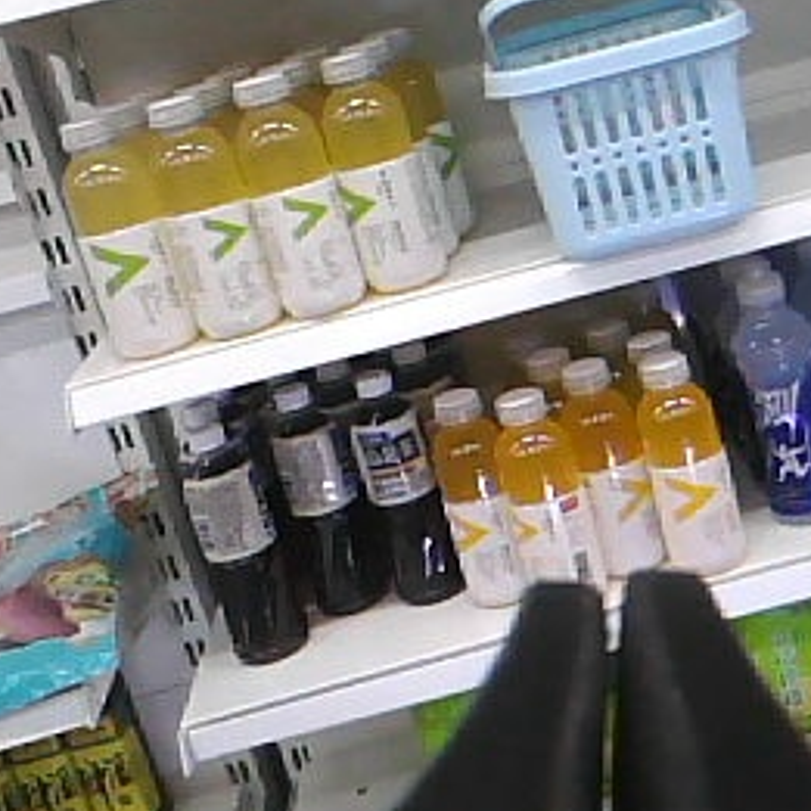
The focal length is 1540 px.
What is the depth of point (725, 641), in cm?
10.3
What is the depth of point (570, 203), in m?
1.127
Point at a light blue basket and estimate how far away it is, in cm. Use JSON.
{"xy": [623, 94], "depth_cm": 109.6}
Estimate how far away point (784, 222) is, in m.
1.172
